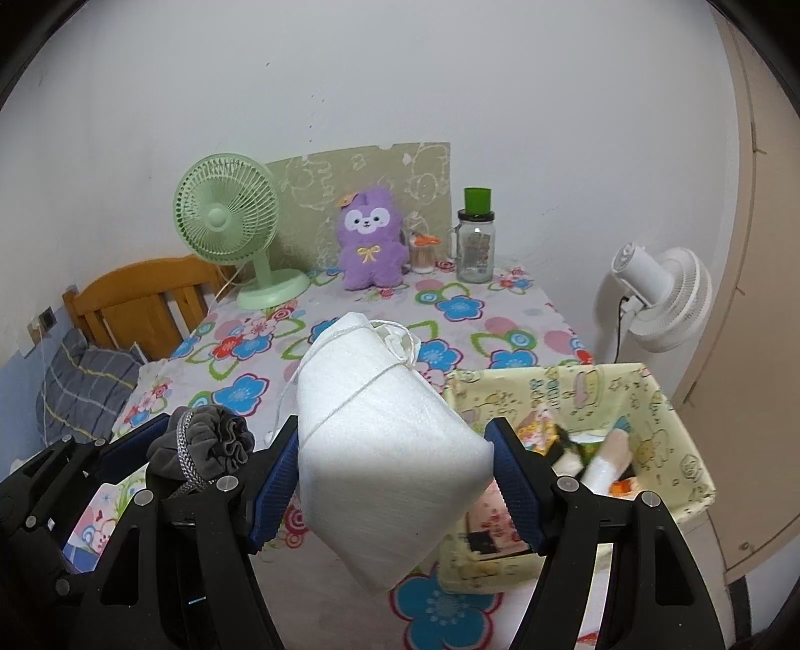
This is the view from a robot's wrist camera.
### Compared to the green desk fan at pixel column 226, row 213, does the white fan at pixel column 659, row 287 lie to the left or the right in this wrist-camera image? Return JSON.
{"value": "right"}

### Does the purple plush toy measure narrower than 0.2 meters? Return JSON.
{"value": true}

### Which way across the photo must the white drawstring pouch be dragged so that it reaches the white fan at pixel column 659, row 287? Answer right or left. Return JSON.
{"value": "right"}

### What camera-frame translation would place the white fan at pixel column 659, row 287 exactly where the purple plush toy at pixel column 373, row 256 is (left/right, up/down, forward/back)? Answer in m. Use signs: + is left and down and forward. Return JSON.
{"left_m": 0.66, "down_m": -0.04, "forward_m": 0.06}

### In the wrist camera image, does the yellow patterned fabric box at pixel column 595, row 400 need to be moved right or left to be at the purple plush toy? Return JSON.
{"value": "left"}

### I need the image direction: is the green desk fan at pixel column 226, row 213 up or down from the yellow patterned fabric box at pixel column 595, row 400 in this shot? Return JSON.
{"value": "up"}

